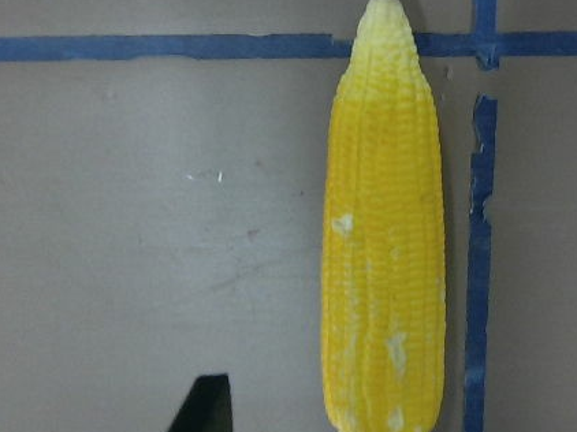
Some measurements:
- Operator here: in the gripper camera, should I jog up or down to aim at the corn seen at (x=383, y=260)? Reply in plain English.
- Should be up.
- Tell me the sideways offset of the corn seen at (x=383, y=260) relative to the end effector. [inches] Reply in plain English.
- For the corn seen at (x=383, y=260): 0.3 inches to the left.
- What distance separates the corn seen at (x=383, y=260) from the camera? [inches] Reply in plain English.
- 9.1 inches or so.
